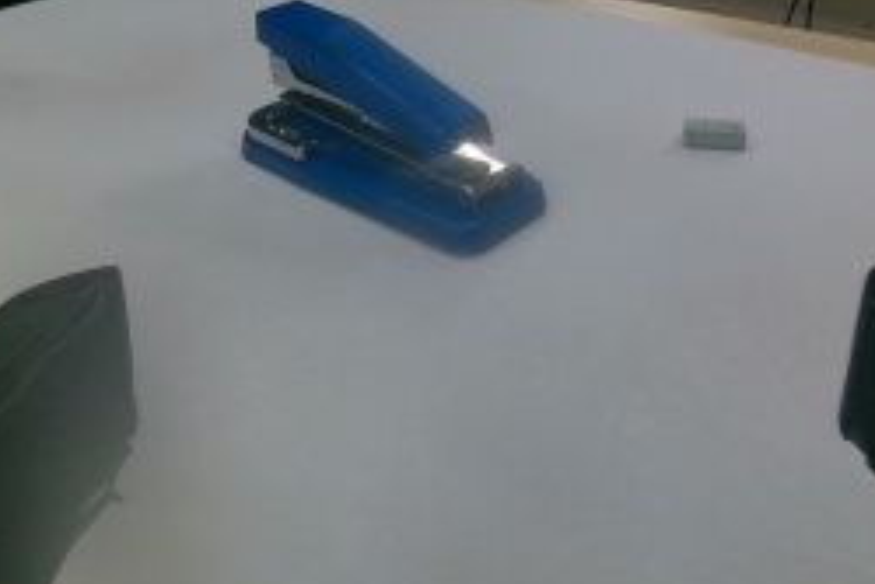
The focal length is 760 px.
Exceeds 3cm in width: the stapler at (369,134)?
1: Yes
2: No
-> 1
